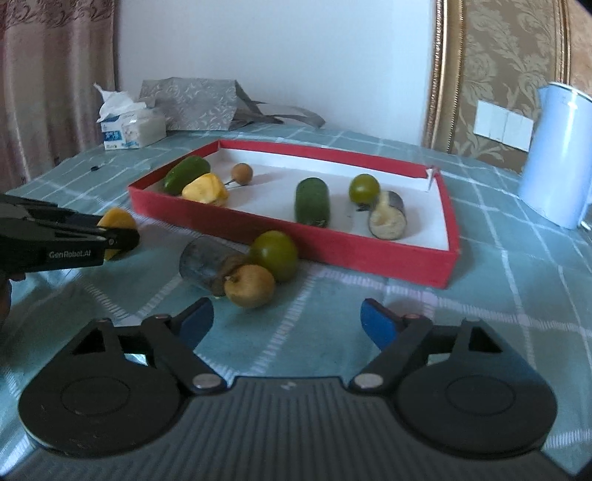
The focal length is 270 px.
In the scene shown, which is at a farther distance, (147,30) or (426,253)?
(147,30)

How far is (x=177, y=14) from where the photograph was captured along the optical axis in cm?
72.7

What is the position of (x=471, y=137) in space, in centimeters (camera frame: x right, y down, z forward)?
(46.7, -24.8, 55.3)

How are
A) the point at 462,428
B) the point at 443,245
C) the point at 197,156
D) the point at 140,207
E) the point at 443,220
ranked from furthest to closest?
the point at 197,156, the point at 140,207, the point at 443,220, the point at 443,245, the point at 462,428

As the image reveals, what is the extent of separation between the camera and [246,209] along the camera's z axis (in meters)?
0.28

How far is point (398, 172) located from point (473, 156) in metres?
0.43

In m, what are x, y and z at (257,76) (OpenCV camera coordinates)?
(-0.095, -0.507, 0.777)

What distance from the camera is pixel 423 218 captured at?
10.68 inches

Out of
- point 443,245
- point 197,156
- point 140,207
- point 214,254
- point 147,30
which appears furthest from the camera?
point 147,30

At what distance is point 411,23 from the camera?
53.0 cm

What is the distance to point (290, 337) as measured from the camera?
15.7 centimetres

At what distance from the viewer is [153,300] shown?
0.581 feet

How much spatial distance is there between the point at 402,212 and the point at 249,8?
856mm

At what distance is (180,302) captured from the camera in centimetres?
17.9

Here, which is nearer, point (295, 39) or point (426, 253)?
point (426, 253)

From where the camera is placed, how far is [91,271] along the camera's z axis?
194 millimetres

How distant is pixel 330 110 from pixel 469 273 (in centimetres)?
68.7

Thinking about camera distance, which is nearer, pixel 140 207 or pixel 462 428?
pixel 462 428

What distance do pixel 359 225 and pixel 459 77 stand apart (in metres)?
0.56

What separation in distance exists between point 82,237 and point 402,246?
218 mm

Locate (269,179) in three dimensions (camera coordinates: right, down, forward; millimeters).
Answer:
(-22, -70, 345)

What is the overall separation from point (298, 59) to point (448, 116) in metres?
0.46

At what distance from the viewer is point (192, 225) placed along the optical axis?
0.25m
